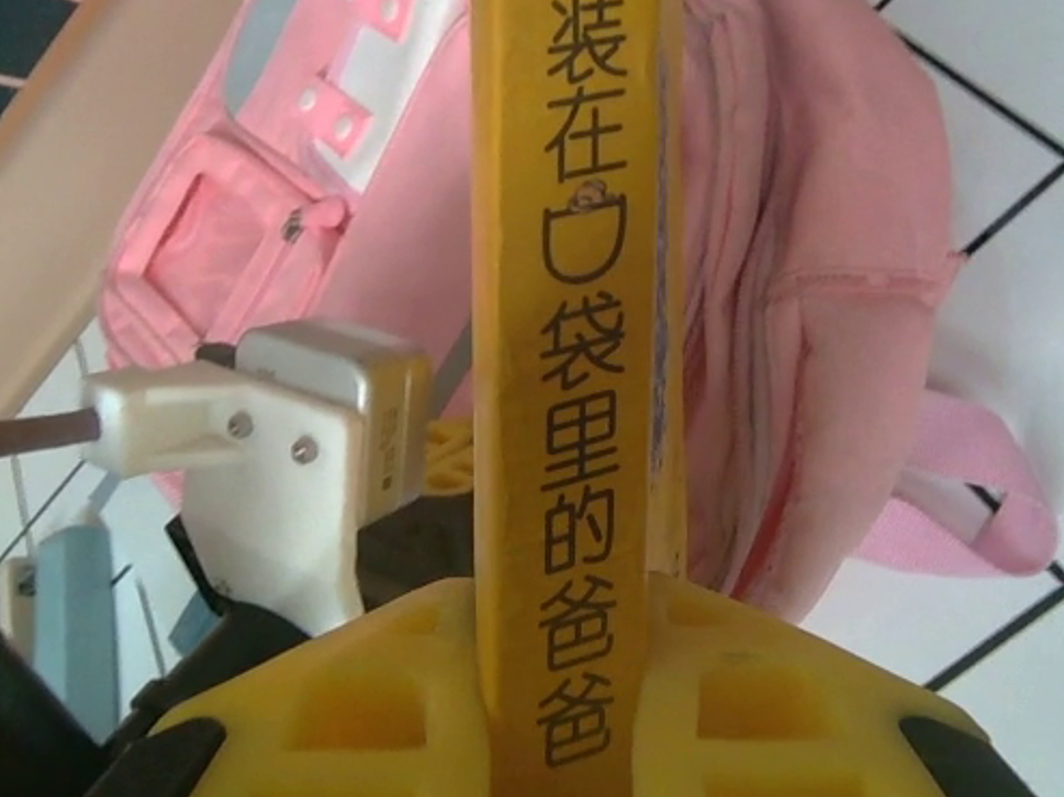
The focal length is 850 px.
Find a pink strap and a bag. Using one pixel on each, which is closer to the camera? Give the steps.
Pink strap: pixel (963, 449), depth: about 27.6 cm
Bag: pixel (304, 190), depth: about 40.1 cm
Compare the depths: 27.6 < 40.1
Closer to the camera: pink strap
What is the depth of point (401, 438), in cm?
19.6
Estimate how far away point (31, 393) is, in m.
0.661
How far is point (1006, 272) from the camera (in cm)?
29.3
